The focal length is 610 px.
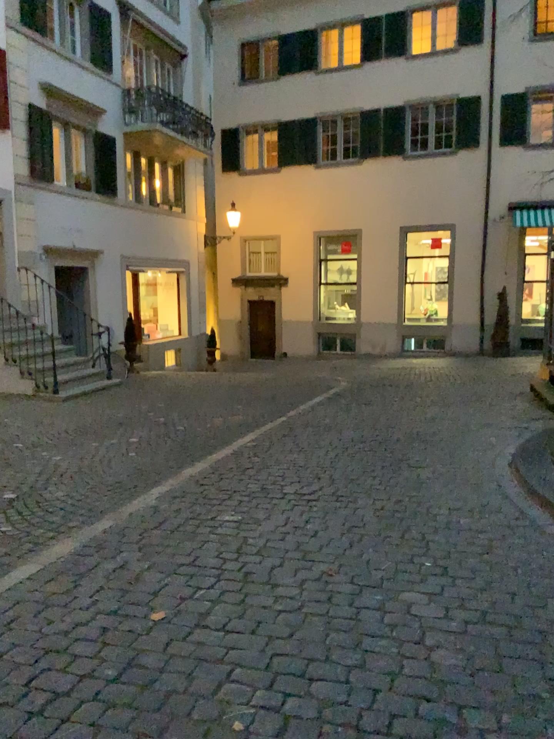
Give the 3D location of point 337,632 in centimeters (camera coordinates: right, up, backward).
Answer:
(27, -117, -264)

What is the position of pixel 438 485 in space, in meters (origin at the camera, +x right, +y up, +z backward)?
(1.28, -0.97, -4.78)

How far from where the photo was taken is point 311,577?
10.5ft

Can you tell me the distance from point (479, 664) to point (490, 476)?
272 centimetres

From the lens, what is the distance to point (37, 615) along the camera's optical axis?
2.82 m

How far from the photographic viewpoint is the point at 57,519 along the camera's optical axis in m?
4.14

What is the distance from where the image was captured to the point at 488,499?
14.5ft

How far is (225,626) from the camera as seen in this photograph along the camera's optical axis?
2697 mm

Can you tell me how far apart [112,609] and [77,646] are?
330 mm

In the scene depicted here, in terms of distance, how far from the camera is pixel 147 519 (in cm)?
415

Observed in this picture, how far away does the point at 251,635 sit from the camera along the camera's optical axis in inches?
103

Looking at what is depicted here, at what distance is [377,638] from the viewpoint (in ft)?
8.48

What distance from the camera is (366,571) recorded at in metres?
3.26

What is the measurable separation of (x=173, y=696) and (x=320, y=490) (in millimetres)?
2630

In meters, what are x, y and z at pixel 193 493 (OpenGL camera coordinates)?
(-0.64, -1.03, -4.75)
